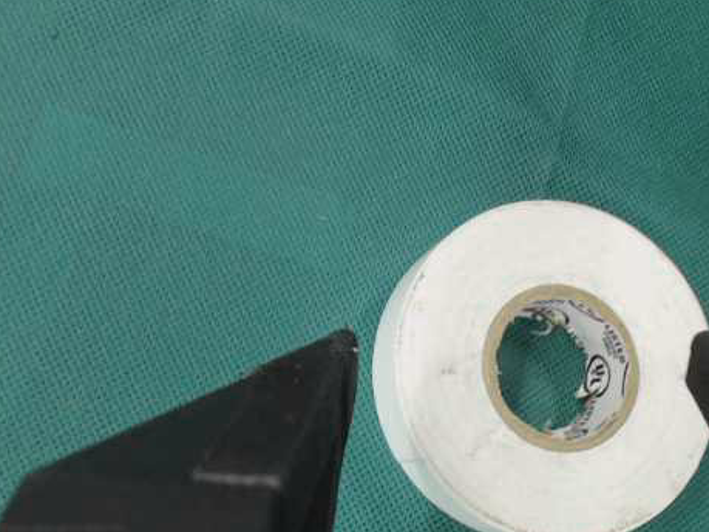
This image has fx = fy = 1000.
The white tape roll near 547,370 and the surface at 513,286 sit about 3 centimeters from each other.
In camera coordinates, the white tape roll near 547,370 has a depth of 23 centimeters.
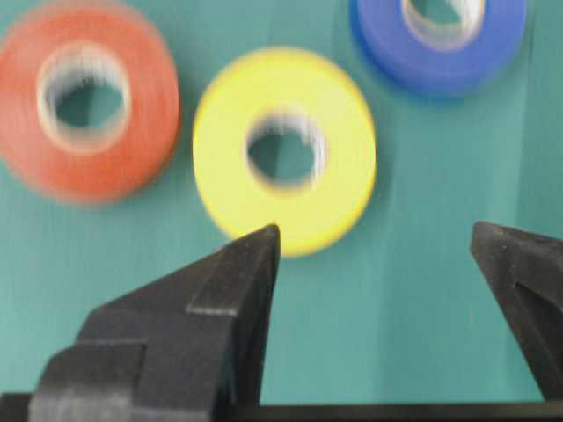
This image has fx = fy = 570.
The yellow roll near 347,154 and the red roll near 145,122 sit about 8 centimeters from each other.
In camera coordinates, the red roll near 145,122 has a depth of 23 centimeters.
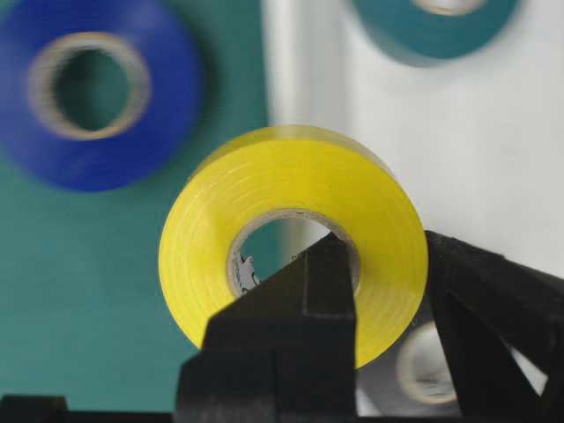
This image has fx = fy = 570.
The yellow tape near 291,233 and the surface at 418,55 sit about 9 centimeters from each other.
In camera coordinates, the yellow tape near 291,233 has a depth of 24 centimeters.
